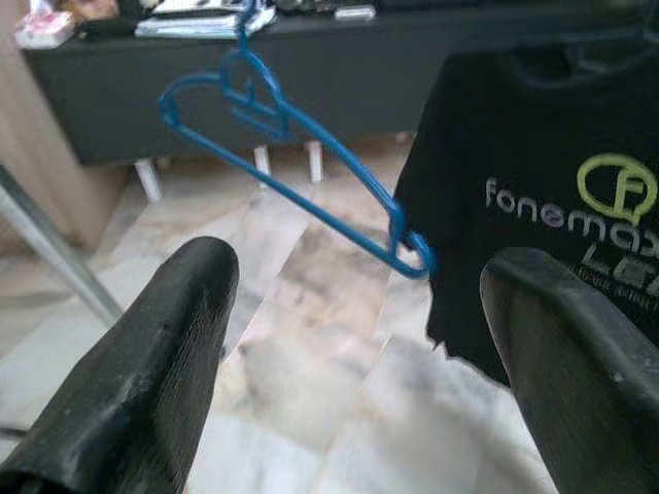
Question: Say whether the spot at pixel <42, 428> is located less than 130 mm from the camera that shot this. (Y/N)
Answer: Y

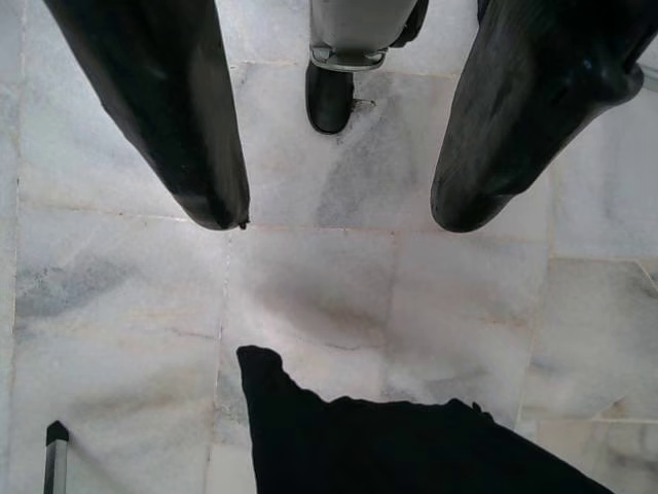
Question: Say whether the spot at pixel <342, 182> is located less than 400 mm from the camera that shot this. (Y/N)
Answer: N

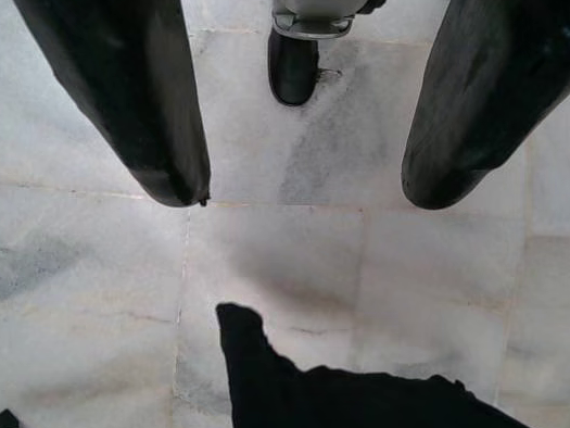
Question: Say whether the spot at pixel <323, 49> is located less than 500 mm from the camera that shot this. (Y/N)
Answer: N

